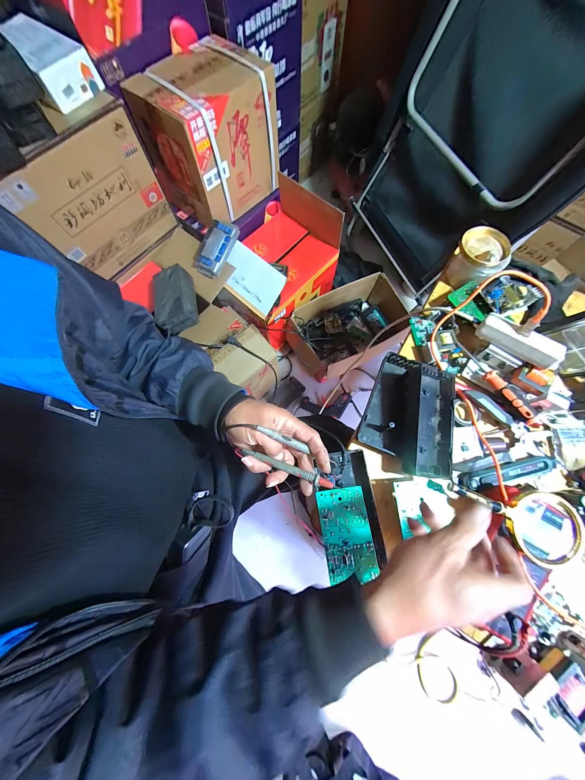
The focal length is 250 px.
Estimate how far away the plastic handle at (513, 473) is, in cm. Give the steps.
Edge pixels: (458, 484), (555, 461)
Real size ≈ 16.0 cm
Apparent size = √((555 - 458)² + (484 - 461)²) = 100 px
Distance = focal length × real size / apparent size = 250 × 16.0 / 100 = 40.0 cm
